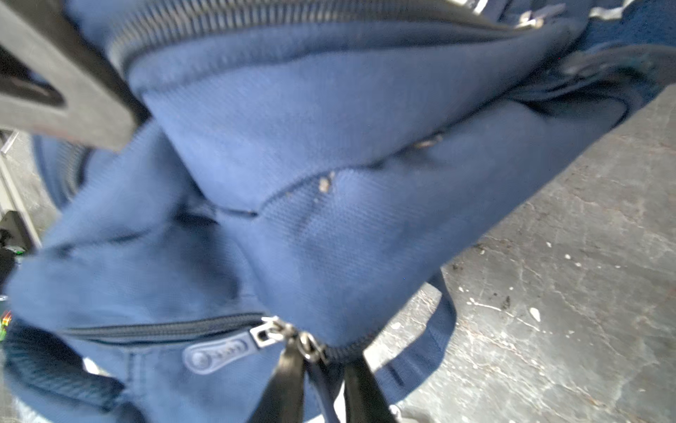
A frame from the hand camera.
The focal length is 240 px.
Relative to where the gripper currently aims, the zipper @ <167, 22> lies 3.3 centimeters to the left and 9.8 centimeters up.
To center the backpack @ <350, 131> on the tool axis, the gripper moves 0.5 centimeters to the right and 7.9 centimeters up.
